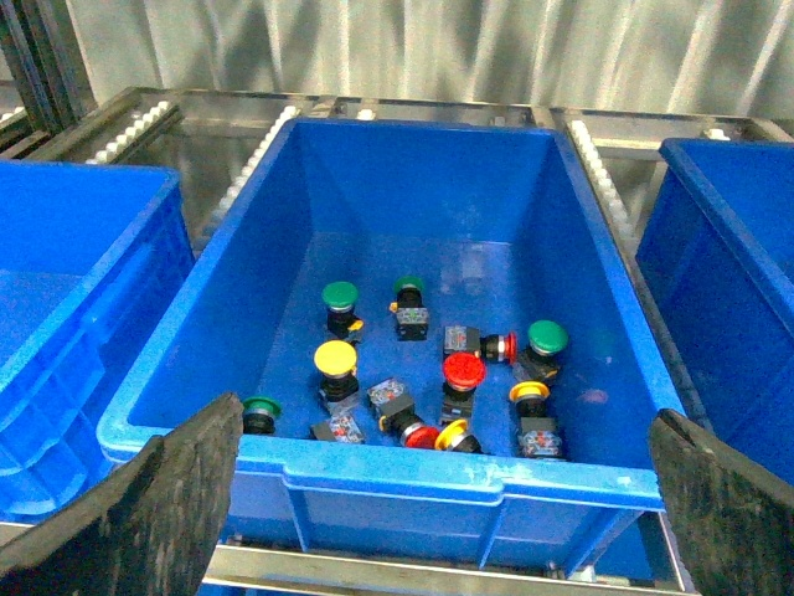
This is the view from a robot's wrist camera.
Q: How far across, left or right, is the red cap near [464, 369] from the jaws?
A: 5.6 centimeters right
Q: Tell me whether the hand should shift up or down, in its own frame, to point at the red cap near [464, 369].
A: down
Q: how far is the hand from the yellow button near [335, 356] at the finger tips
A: 37.9 centimeters
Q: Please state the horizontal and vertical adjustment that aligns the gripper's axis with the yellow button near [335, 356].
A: 6.7 centimeters left and 21.0 centimeters down
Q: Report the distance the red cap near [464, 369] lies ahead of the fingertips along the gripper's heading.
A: 30.1 centimeters
